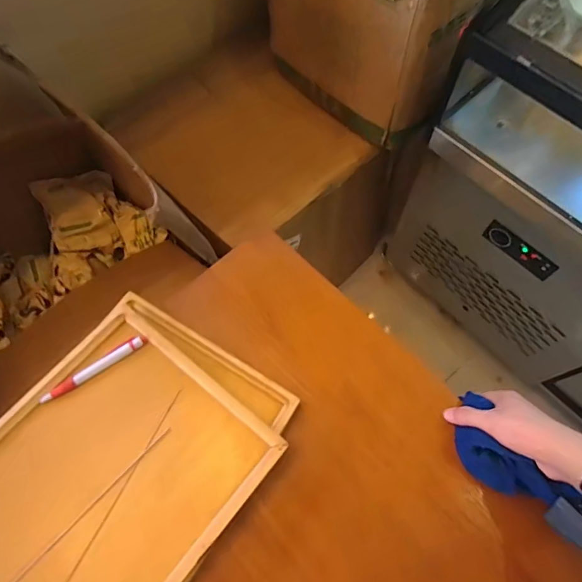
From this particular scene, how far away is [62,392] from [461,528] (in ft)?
1.531

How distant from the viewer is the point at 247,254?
1.983ft

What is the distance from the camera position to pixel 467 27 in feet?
2.095

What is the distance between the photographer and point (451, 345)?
1344 millimetres

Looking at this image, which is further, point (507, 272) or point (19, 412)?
point (507, 272)

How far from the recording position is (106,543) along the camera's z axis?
0.444 metres

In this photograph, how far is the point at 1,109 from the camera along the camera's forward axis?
0.917 meters

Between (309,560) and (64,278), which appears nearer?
(309,560)

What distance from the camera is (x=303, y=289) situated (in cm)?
56.9

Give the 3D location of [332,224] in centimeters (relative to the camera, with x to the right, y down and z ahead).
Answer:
(11.0, -17.7, 116.2)

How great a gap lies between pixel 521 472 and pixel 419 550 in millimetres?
138

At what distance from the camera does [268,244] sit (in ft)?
1.995

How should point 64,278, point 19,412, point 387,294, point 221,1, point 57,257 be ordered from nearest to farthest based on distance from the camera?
point 19,412
point 64,278
point 57,257
point 221,1
point 387,294

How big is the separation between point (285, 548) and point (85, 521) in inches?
8.34

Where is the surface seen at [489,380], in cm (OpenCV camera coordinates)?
(58.2, 26.3, 126.7)

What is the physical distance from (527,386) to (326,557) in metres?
0.953

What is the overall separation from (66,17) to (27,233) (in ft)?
1.694

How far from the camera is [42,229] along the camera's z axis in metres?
1.021

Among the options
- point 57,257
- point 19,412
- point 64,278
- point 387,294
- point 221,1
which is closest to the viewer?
point 19,412

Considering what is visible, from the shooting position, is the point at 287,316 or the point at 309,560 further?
the point at 287,316

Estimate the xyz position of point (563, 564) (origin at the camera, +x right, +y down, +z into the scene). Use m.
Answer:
(0.287, 0.288, 0.451)

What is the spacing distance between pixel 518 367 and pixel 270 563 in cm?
97.4

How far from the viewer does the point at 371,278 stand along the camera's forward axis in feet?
4.778
